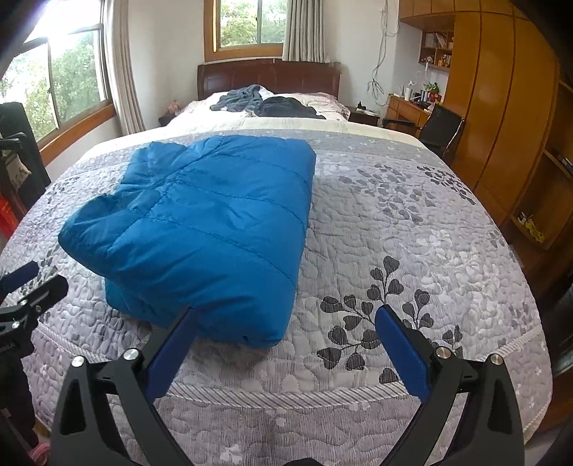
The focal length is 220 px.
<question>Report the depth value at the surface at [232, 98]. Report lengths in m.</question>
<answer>1.944 m</answer>
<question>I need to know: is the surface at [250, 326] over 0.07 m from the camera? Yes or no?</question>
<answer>Yes</answer>
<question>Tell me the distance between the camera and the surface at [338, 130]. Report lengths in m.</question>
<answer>0.620 m</answer>
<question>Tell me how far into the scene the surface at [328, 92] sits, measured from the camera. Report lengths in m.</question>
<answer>2.275 m</answer>
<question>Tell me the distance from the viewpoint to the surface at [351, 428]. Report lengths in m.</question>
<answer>0.145 m</answer>
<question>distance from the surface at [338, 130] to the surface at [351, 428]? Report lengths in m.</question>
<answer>0.723 m</answer>
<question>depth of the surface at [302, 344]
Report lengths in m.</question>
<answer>0.206 m</answer>
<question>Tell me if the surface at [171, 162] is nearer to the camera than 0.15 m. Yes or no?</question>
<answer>No</answer>
